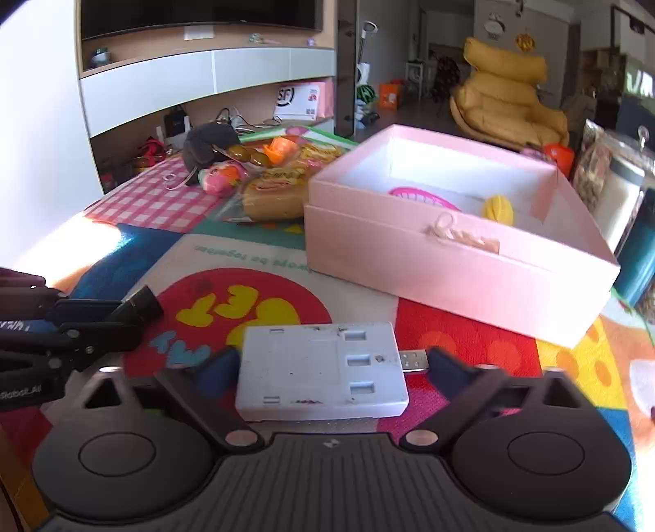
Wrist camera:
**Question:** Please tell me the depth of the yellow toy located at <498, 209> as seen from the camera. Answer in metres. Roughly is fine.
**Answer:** 0.24 metres.

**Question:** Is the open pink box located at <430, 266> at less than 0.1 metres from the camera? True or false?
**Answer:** False.

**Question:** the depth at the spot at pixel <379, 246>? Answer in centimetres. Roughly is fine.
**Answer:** 18 centimetres.

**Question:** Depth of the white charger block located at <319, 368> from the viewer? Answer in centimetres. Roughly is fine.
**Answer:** 12 centimetres.

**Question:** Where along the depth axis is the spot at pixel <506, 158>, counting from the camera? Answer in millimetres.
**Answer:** 264 millimetres.

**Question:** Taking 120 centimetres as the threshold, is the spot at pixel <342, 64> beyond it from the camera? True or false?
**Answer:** True.

